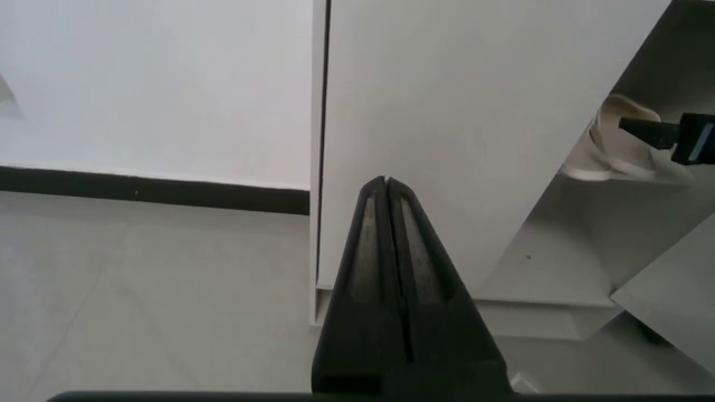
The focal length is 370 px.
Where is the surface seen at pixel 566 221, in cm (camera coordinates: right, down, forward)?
(34.0, 2.6, 57.8)

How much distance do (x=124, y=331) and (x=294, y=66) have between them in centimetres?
45.0

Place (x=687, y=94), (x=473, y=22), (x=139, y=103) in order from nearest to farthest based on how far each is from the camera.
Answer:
(x=473, y=22)
(x=687, y=94)
(x=139, y=103)

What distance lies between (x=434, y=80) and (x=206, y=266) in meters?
0.490

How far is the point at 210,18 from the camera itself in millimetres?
458

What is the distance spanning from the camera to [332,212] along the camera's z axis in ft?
1.171

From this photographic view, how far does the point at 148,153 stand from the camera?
0.596m

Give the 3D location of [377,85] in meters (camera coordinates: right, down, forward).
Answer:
(0.015, -0.087, 0.263)

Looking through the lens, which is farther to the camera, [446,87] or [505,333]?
[505,333]

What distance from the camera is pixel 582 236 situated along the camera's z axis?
0.563m

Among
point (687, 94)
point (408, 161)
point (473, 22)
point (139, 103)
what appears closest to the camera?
point (473, 22)

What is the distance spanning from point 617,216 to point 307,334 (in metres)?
0.484

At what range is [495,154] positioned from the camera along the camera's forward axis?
1.016 ft

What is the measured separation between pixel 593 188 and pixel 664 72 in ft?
0.598

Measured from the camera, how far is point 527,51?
24.7 cm

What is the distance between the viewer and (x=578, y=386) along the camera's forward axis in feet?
1.787

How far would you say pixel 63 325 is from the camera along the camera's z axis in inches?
20.34

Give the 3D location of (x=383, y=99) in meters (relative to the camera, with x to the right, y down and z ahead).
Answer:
(0.021, -0.079, 0.271)

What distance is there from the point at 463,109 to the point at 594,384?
532mm

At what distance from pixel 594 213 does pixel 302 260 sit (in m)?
0.476

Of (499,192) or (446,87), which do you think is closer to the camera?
(446,87)

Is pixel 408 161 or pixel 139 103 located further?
pixel 139 103

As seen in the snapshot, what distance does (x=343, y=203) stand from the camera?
348 millimetres
